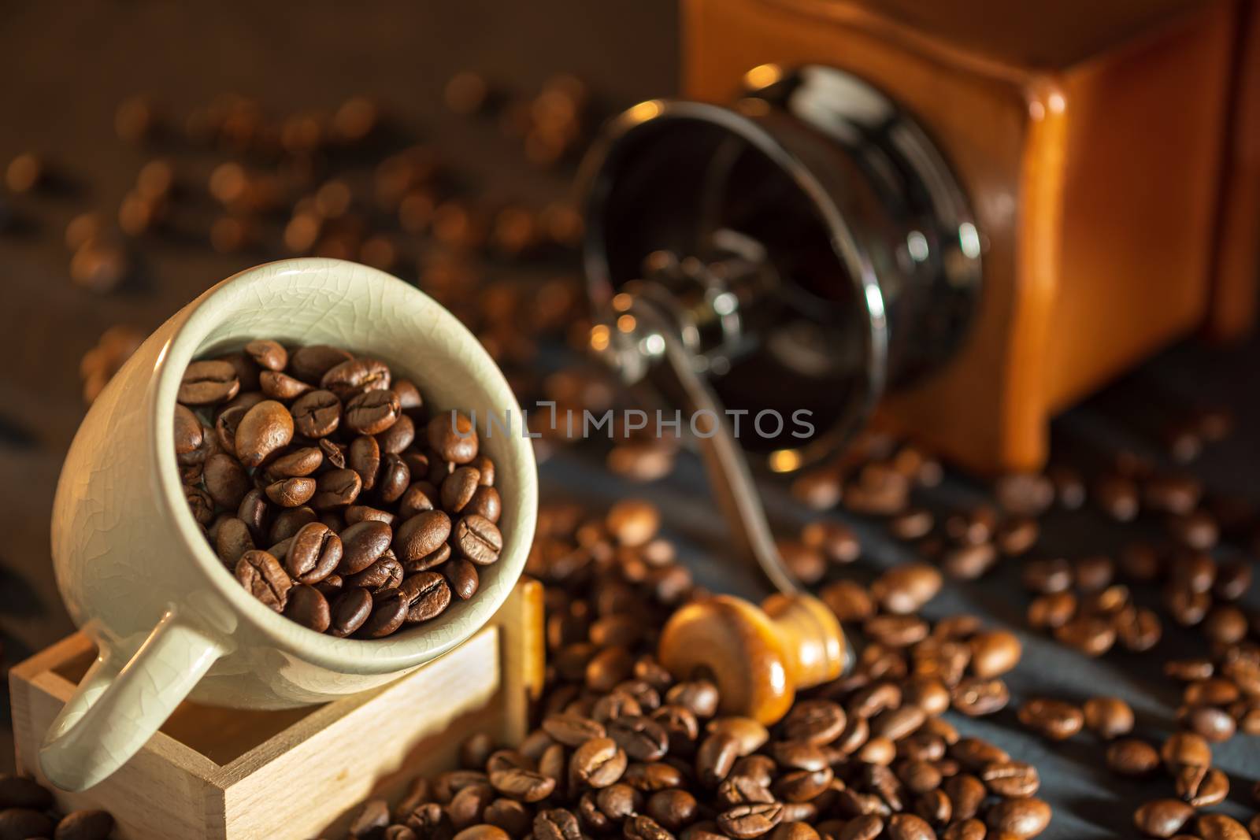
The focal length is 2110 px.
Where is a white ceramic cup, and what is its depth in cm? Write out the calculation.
Location: (179, 569)
Opposite edges: (43, 770), (428, 297)
Size in pixels = sqrt((428 - 43)**2 + (770 - 297)**2) = 610 px
Physical size ~ 10.9 cm
Distance from the camera = focal length * physical size / size in pixels = 2110 * 10.9 / 610 = 37.7 cm
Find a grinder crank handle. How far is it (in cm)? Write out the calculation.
Location: (718, 453)
Opposite edges: (646, 298), (784, 593)
Size in pixels = sqrt((784 - 646)**2 + (593 - 298)**2) = 326 px
Physical size ~ 7.5 cm
Distance from the camera = focal length * physical size / size in pixels = 2110 * 7.5 / 326 = 48.5 cm
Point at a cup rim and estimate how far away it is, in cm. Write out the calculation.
Location: (214, 567)
Opposite edges: (199, 298), (453, 646)
Size in pixels = sqrt((453 - 199)**2 + (646 - 298)**2) = 431 px
Physical size ~ 7.6 cm
Distance from the camera = focal length * physical size / size in pixels = 2110 * 7.6 / 431 = 37.2 cm
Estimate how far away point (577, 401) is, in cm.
56.2
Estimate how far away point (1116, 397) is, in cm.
57.1
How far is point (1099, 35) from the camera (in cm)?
50.1
